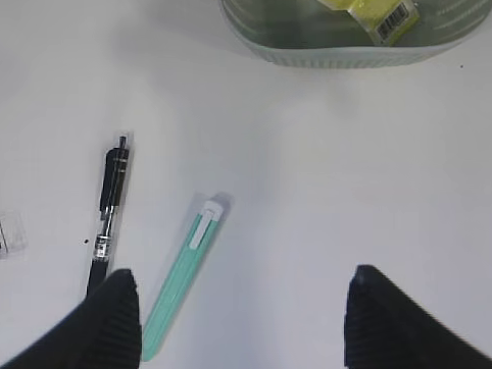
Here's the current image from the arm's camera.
L/R offset from the fingertips to the black pen at (117,155): Left: 3 in.
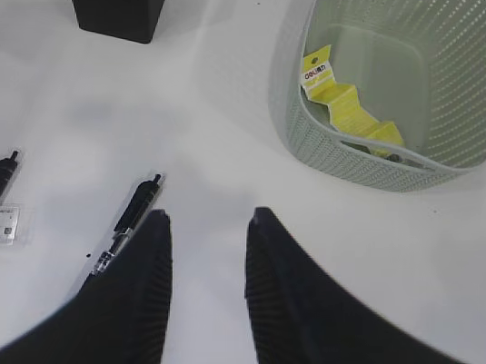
L/R offset from the fingertips to the basket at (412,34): Right: 9 in.
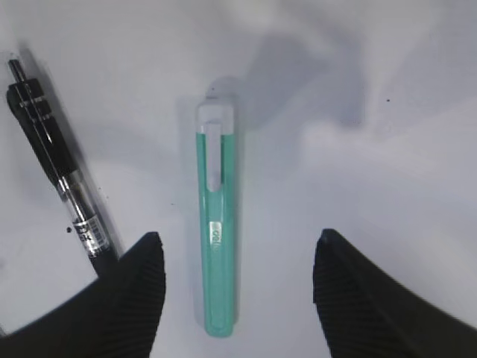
L/R offset from the fingertips to the black pen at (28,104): Left: 3 in.
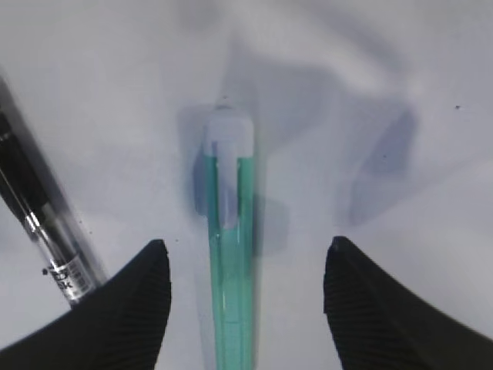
L/R offset from the fingertips to the pen at (23,192): Left: 3 in.
